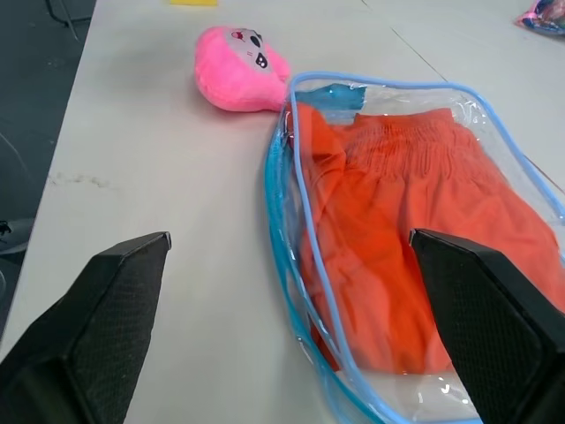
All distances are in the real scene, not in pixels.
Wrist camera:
point x=278, y=165–point x=274, y=296 distance: 9.0 cm.
camera-to-point x=278, y=165 distance: 23.7 cm.
point x=385, y=377 camera range: 17.1 cm.
point x=361, y=338 observed depth: 16.4 cm.
